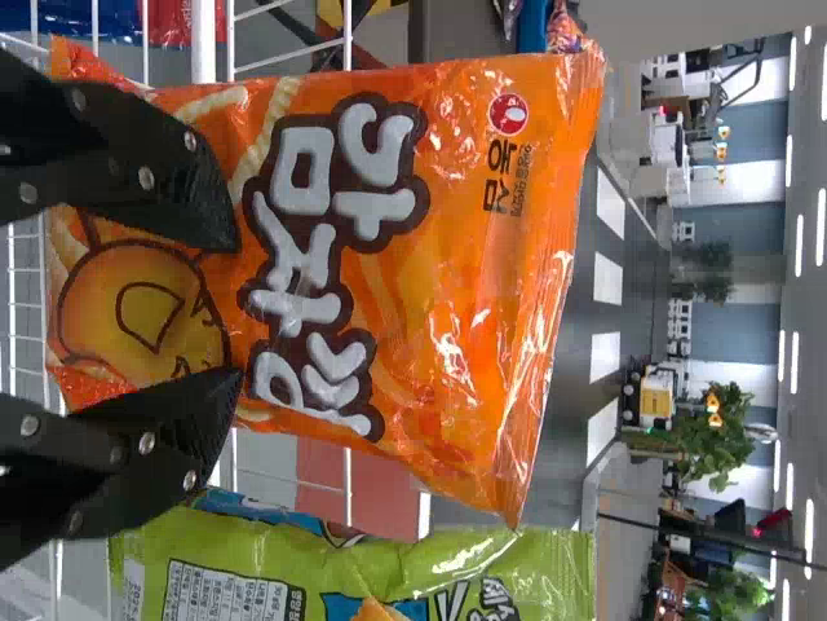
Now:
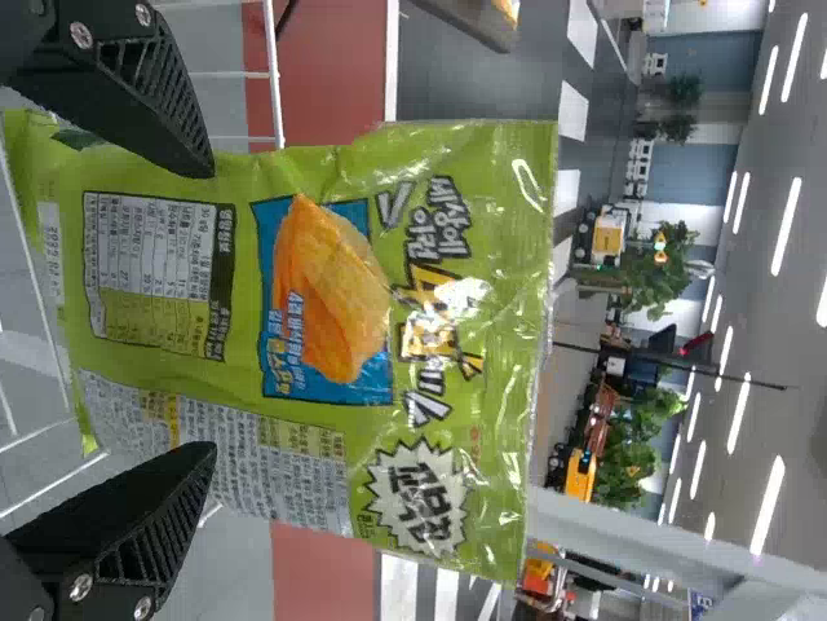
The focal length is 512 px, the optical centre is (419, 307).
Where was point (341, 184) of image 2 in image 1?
[405, 585]
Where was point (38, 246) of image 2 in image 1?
[120, 595]
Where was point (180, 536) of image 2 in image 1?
on the gripper
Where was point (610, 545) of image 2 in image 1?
out of view
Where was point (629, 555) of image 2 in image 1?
out of view
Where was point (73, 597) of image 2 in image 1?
on the gripper
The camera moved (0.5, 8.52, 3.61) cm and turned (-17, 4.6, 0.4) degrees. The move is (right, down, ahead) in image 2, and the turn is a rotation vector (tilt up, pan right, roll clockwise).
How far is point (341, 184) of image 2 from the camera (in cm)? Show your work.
Same point in image 1: (405, 585)
Lens distortion: small
Without the rotation = (405, 585) rotated by (17, -4.6, -0.4) degrees = (368, 412)
Disparity in y = 412 - 184 = 228 px
Pixels from centre = 412 - 307 = 105 px
Depth = (focal length * move down - pixels from centre * move ahead) / disparity = (512 * 8.52 - 105 * 3.61) / 228 = (4362.24 - 379.05) / 228 = 3983.19 / 228 = 17.5 cm
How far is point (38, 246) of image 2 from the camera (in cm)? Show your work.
Same point in image 1: (120, 595)
Lens distortion: small
Without the rotation = (120, 595) rotated by (17, -4.6, -0.4) degrees = (101, 430)
Disparity in y = 430 - 246 = 184 px
Pixels from centre = 430 - 307 = 123 px
Depth = (focal length * move down - pixels from centre * move ahead) / disparity = (512 * 8.52 - 123 * 3.61) / 184 = (4362.24 - 444.03) / 184 = 3918.21 / 184 = 21.3 cm
